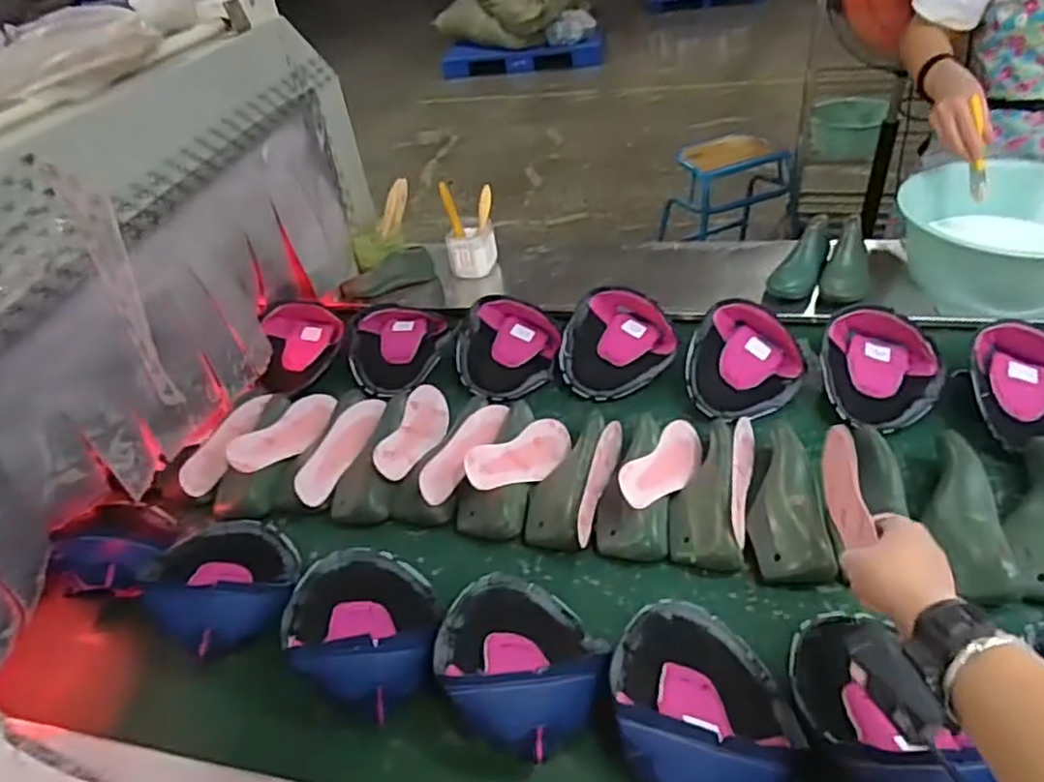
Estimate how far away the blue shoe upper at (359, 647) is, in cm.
71.8
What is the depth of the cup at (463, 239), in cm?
126.4
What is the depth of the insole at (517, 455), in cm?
85.5
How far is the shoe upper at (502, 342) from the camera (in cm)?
105.9
